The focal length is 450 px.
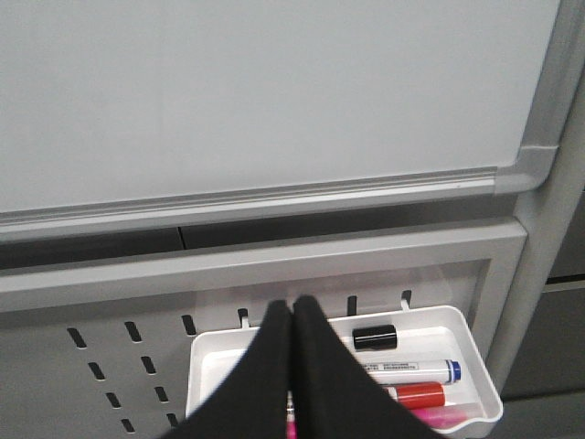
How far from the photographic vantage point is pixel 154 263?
28.2cm

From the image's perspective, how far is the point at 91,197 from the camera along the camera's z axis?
0.806 feet

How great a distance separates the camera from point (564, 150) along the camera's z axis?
0.248 m

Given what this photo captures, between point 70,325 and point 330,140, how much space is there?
0.224m

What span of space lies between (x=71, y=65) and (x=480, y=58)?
0.629 ft

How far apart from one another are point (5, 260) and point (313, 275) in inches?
7.41

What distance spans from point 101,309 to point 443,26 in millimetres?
272

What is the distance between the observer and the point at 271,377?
7.7cm

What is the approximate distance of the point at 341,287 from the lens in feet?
1.047

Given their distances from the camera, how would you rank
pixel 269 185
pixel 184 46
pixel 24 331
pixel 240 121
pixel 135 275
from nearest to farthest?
pixel 184 46, pixel 240 121, pixel 269 185, pixel 135 275, pixel 24 331

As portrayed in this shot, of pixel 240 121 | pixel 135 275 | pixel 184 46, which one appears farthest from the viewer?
pixel 135 275

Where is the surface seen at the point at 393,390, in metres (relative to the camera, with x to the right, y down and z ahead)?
(0.065, 0.121, 0.302)

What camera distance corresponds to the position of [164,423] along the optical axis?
1.335 feet

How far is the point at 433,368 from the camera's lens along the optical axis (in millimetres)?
311

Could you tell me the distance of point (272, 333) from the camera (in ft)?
0.304

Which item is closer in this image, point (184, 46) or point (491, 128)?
point (184, 46)

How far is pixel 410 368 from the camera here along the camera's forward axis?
312 mm

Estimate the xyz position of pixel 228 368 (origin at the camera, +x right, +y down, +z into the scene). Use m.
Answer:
(-0.049, 0.114, 0.326)

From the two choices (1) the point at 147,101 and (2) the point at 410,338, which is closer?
(1) the point at 147,101

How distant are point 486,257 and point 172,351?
0.238 m

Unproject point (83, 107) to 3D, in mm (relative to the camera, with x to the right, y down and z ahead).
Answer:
(-101, -49, 215)

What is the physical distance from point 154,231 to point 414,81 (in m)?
0.169

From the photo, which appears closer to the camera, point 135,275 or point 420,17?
point 420,17
